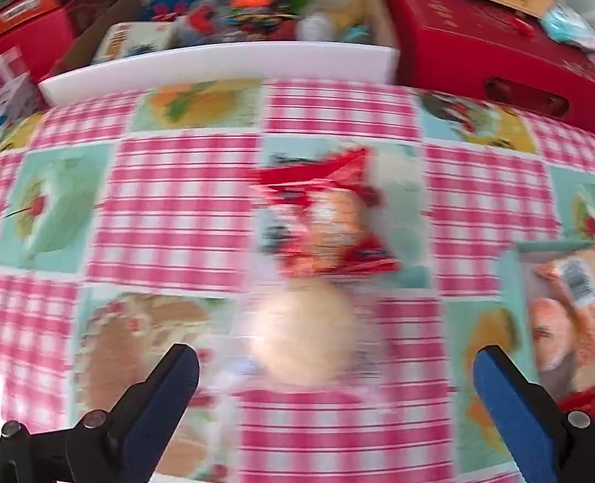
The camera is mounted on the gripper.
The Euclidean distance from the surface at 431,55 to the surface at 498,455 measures 38.8 cm.
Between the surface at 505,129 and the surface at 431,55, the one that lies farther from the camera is the surface at 431,55.
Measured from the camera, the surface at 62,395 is 17.5 cm away.
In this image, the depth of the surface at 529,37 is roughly 33.1 cm.
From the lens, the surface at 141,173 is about 24.6 cm away.
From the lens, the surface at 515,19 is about 32.5 cm away.
